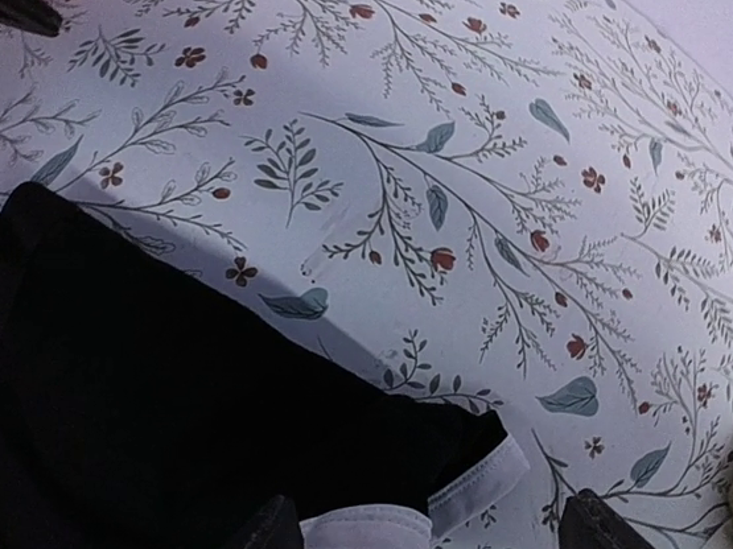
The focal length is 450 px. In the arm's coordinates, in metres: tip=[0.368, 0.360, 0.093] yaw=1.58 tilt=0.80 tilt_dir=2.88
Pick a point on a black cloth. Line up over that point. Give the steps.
Black cloth: pixel (160, 412)
Going straight down, the gripper lands at: (387, 490)
Offset right in the picture ≈ -0.084 m
Offset up in the picture ≈ 0.023 m
Picture right, in the arm's axes = (cos(yaw), sin(yaw)) = (cos(1.58), sin(1.58)) = (-0.009, 1.000)
Picture up, in the arm's axes = (-sin(yaw), cos(yaw)) = (-1.000, -0.009)
Move = offset right · picture right + offset up · picture up = -0.084 · (-0.009, 1.000) + 0.023 · (-1.000, -0.009) = (-0.022, -0.084) m
New position = tip + move = (0.368, 0.360) + (-0.022, -0.084) = (0.346, 0.276) m
Length of the move = √((-0.022)² + (-0.084)²) = 0.087 m
Lined up before the move (within 0.02 m)? 0.087 ≥ 0.02, so no
